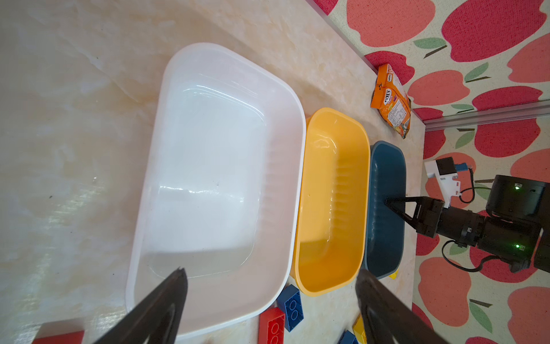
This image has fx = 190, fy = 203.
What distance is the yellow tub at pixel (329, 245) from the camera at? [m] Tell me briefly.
0.362 m.
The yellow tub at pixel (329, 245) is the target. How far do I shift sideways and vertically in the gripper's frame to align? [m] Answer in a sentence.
Go 0.113 m right and 0.196 m down.
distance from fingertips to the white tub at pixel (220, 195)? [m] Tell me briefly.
0.165 m, roughly.
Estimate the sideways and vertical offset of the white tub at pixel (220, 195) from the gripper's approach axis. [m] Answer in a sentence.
Go 0.062 m left and 0.051 m down.
